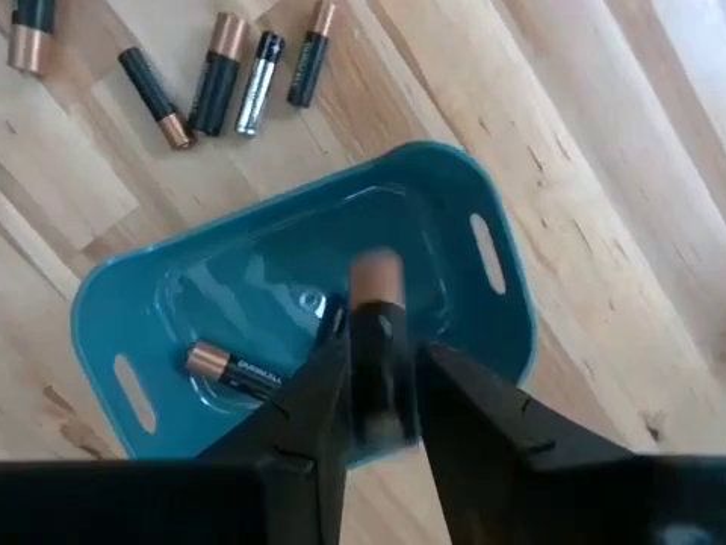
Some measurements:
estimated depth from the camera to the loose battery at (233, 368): 22 centimeters
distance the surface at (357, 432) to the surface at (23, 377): 20 centimeters
